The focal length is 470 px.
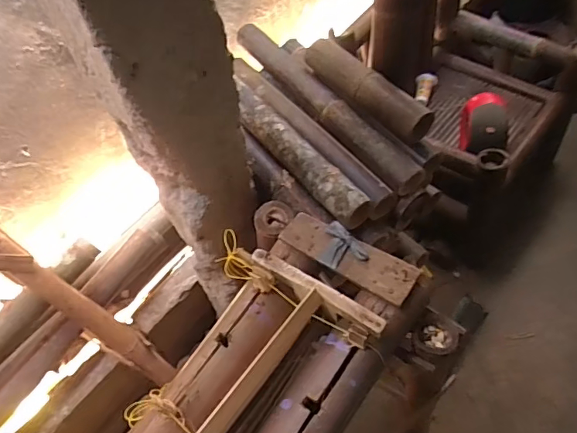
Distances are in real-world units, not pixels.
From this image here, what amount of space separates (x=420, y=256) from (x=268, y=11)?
1.11m

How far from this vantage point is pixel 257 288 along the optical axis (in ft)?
1.96

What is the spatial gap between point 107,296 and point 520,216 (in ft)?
4.23

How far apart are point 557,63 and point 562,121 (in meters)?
0.21

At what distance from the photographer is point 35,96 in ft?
4.05

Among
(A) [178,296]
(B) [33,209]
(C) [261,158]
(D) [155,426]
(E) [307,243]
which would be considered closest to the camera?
(D) [155,426]

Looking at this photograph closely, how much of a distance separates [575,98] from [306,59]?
102.4 centimetres

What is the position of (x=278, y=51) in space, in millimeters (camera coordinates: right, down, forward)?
(-22, -383, 1090)

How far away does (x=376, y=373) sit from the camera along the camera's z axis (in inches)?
21.81

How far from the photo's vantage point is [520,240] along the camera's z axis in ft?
5.18

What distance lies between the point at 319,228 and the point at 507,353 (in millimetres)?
1200

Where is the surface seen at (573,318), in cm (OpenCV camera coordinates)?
(92.9, 33.1, 153.4)

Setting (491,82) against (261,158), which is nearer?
(261,158)

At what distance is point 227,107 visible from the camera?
2.476 ft

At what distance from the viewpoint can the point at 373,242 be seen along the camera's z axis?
884 millimetres

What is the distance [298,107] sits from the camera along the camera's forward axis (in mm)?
1020

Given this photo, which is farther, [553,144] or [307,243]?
[553,144]

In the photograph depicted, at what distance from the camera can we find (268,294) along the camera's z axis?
0.60m

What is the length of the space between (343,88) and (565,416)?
3.977ft

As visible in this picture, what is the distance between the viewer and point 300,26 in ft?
5.95

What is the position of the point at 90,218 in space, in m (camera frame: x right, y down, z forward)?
(-0.664, 0.006, 1.582)

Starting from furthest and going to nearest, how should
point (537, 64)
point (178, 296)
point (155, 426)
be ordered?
1. point (537, 64)
2. point (178, 296)
3. point (155, 426)

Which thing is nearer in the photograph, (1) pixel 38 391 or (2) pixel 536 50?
(2) pixel 536 50
